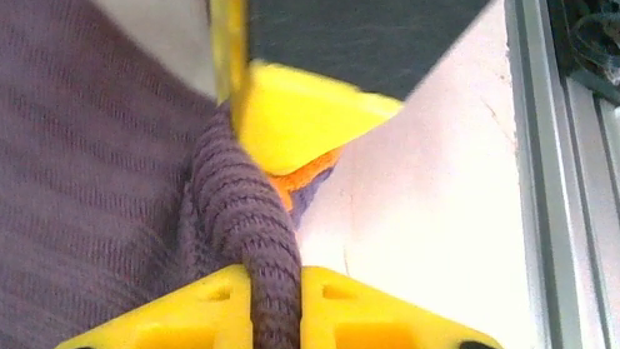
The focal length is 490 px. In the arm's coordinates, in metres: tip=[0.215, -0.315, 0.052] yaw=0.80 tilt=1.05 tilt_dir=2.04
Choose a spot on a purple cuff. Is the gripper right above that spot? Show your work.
Purple cuff: pixel (273, 282)
Going straight down, the gripper lands at: (199, 318)
Gap right in the image ≈ -0.007 m (as if seen from straight overhead; perspective puts the point's pixel right of the landing spot)
Gap up in the image ≈ 0.000 m
Image right, in the arm's axes = (cos(yaw), sin(yaw)) = (cos(0.80), sin(0.80)) = (0.697, 0.717)
Image up, in the arm's axes = (-sin(yaw), cos(yaw)) = (-0.717, 0.697)
Move = gap right × image right + gap up × image up = -0.007 × (0.697, 0.717) + 0.000 × (-0.717, 0.697) = (-0.005, -0.005) m
New position = tip + move = (0.215, -0.315) + (-0.005, -0.005) = (0.210, -0.320) m
Length of the move = √((-0.005)² + (-0.005)²) = 0.007 m
Lined up (within 0.02 m)? 0.007 < 0.02, so yes
